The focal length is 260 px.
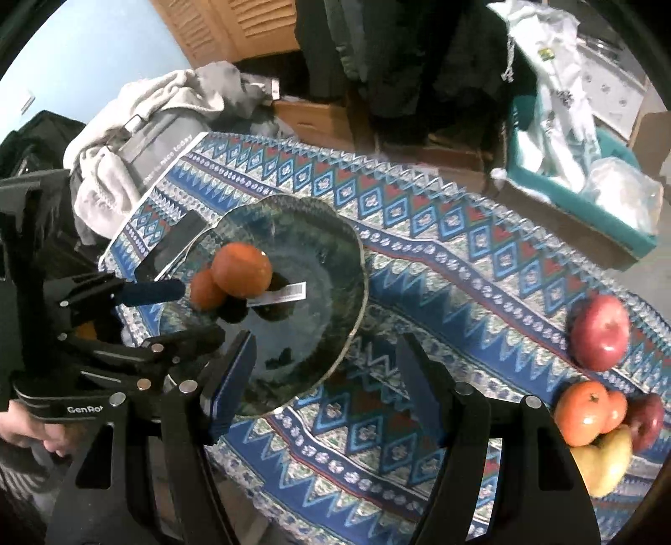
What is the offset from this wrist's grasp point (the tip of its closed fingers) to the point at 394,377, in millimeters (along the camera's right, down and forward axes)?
(56, 51, 66)

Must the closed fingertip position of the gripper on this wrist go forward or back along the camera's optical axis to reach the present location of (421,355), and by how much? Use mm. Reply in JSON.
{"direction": "back", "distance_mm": 38}

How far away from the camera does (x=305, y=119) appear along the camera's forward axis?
0.787 m

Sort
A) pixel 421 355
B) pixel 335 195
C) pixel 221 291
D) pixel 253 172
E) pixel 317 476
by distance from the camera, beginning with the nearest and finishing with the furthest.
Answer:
pixel 421 355
pixel 317 476
pixel 221 291
pixel 335 195
pixel 253 172

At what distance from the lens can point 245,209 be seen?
0.313 metres

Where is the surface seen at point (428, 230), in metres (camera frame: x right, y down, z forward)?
(0.106, -0.041, 0.247)

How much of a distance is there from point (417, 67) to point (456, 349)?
0.472 meters

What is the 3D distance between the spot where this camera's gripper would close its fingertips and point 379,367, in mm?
94

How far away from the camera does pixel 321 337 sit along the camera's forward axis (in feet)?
0.796

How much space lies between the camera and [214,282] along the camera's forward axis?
0.273m

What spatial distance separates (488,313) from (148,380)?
0.852 ft

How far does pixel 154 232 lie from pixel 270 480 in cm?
44.8

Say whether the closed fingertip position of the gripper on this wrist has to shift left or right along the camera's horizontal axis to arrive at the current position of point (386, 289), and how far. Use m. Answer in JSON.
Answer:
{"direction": "right", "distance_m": 0.056}

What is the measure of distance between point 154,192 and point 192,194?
0.406ft

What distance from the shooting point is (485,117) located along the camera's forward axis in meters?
0.399

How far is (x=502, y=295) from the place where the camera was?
0.681ft

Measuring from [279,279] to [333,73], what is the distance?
486 millimetres

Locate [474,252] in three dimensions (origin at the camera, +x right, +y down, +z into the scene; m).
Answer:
(0.147, -0.019, 0.222)

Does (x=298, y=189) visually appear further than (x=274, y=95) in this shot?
No

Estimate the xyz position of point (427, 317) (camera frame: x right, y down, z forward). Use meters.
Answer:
(0.090, 0.040, 0.211)

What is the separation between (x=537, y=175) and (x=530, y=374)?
0.923 ft

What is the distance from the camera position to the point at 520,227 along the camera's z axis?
0.215 m

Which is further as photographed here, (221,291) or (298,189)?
(298,189)

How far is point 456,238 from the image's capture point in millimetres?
226

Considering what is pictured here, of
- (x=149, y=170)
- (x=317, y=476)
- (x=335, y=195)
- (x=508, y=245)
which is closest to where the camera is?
(x=317, y=476)

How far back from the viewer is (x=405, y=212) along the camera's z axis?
0.279 metres
